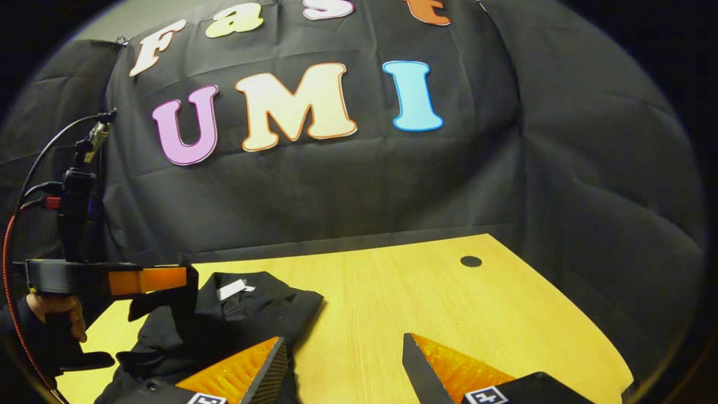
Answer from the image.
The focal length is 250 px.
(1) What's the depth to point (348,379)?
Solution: About 0.247 m
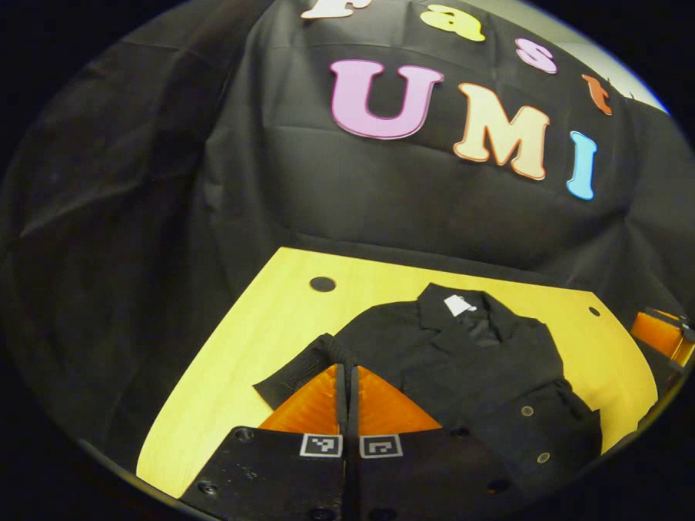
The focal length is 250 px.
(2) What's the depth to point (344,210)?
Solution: About 0.710 m
